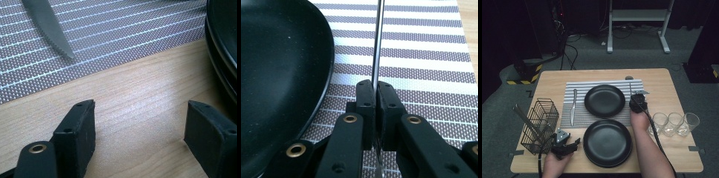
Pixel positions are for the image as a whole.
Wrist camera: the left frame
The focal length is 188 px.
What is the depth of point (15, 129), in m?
0.107
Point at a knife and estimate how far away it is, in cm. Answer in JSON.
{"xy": [46, 26], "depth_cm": 15.0}
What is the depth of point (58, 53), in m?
0.140
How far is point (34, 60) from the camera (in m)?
0.134
